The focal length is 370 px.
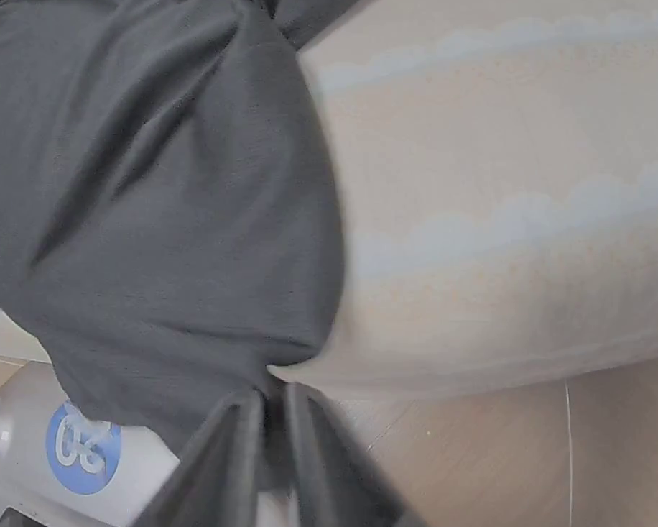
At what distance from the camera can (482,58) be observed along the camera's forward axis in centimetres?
13.7

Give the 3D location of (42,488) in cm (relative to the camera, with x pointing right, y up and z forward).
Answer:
(-27.5, -24.5, 28.8)

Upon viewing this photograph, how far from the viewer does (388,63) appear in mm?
144

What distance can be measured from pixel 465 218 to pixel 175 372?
112 millimetres

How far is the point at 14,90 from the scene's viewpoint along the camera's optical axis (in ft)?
0.664

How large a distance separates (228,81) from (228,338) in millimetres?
98

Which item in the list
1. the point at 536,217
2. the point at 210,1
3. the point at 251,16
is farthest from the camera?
the point at 210,1

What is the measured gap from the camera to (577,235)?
0.118 meters

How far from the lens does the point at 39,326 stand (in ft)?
0.452

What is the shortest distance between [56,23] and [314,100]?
268mm

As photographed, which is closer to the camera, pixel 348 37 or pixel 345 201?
pixel 345 201

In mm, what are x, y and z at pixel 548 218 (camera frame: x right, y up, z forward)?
(75, 13, 120)

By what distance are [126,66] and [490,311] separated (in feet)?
0.708

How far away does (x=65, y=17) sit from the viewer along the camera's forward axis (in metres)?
0.218

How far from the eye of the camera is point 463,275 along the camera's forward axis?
0.125 meters

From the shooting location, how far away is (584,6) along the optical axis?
135 millimetres

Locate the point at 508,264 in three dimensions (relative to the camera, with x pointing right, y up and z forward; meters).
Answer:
(0.060, -0.002, 0.123)

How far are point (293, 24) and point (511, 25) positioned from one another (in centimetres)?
10.1

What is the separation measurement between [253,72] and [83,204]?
4.15 inches

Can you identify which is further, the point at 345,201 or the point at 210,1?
the point at 210,1

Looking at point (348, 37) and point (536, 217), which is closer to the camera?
point (536, 217)

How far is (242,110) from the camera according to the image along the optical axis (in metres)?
0.129

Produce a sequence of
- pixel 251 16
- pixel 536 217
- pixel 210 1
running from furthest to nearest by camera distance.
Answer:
pixel 210 1, pixel 251 16, pixel 536 217
